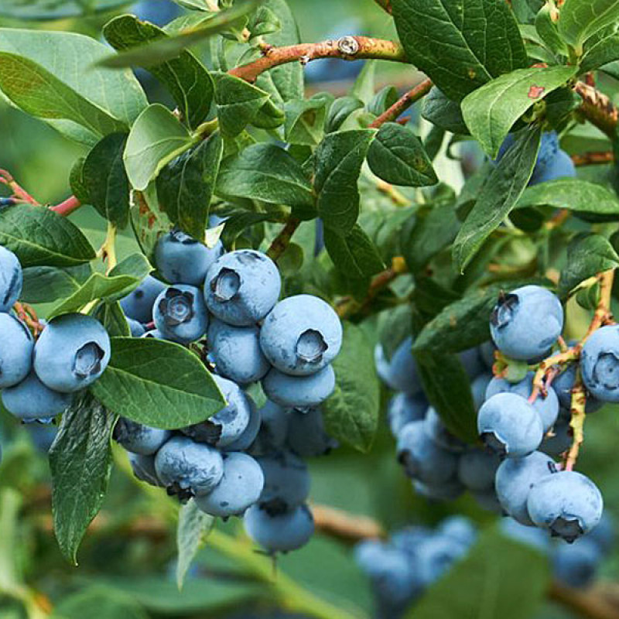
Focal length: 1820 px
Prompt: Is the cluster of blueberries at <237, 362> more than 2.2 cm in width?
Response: Yes

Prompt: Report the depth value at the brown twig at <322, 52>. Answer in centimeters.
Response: Judging by eye, the brown twig at <322, 52> is 37.6 cm from the camera.

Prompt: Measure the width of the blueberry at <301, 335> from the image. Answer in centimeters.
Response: Width-wise, the blueberry at <301, 335> comes in at 1.6 cm.

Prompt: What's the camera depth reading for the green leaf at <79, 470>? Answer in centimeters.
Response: The distance from the camera to the green leaf at <79, 470> is 37.1 cm.

